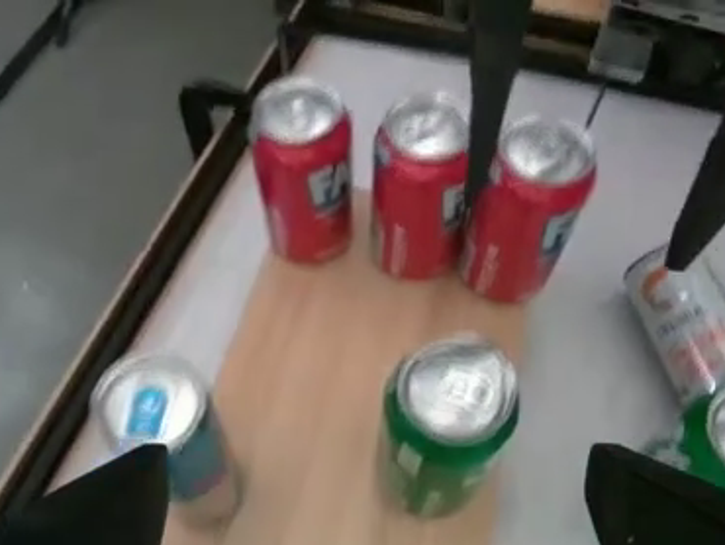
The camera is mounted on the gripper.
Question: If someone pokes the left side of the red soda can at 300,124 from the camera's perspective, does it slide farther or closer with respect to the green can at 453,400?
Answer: closer

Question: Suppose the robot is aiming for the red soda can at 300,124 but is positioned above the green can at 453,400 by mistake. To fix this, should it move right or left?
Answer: left

